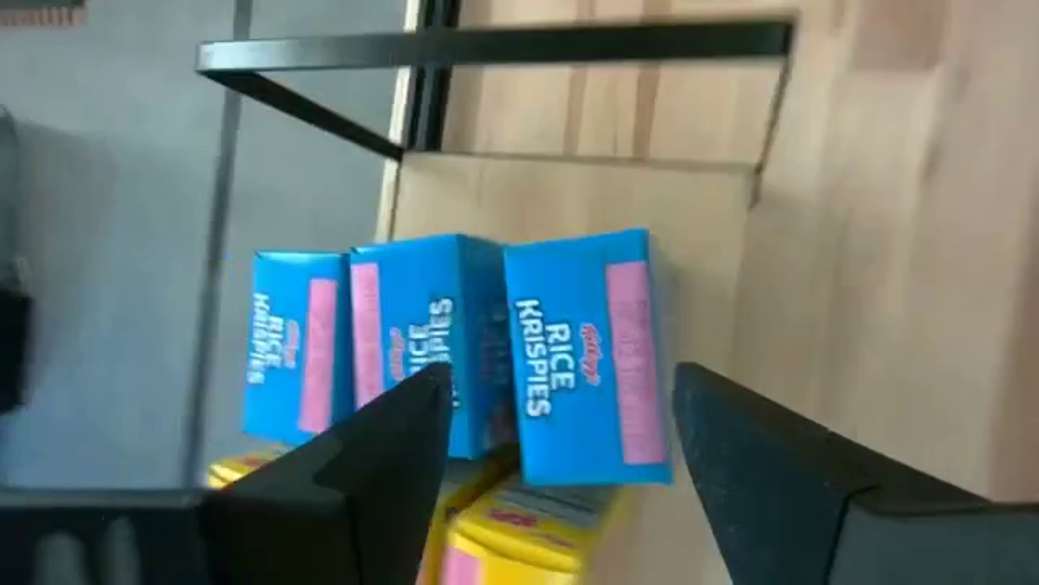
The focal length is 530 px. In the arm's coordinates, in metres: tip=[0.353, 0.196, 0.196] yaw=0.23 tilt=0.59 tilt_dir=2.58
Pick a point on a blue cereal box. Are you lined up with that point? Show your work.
Blue cereal box: at (586, 364)
Going straight down, the gripper lands at: (617, 374)
Error right in the image ≈ -0.008 m
Error up in the image ≈ 0.003 m
Image right, in the arm's axes = (cos(yaw), sin(yaw)) = (cos(0.23), sin(0.23)) = (0.974, 0.228)
Image up, in the arm's axes = (-sin(yaw), cos(yaw)) = (-0.228, 0.974)
Move = error right × image right + error up × image up = -0.008 × (0.974, 0.228) + 0.003 × (-0.228, 0.974) = (-0.008, 0.001) m
Goal = tip + move = (0.353, 0.196) + (-0.008, 0.001) = (0.345, 0.197) m
Length of the move = √((-0.008)² + 0.001²) = 0.008 m
Lined up (within 0.02 m)? 0.008 < 0.02, so yes
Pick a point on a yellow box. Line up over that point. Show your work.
Yellow box: at (525, 533)
Going straight down, the gripper lands at: (617, 374)
Error right in the image ≈ -0.029 m
Error up in the image ≈ -0.048 m
Image right, in the arm's axes = (cos(yaw), sin(yaw)) = (cos(0.23), sin(0.23)) = (0.974, 0.228)
Image up, in the arm's axes = (-sin(yaw), cos(yaw)) = (-0.228, 0.974)
Move = error right × image right + error up × image up = -0.029 × (0.974, 0.228) + (-0.048) × (-0.228, 0.974) = (-0.017, -0.053) m
Goal = tip + move = (0.353, 0.196) + (-0.017, -0.053) = (0.336, 0.143) m
Length of the move = √((-0.017)² + (-0.053)²) = 0.056 m
Already lined up (within 0.02 m)? 0.056 ≥ 0.02, so no
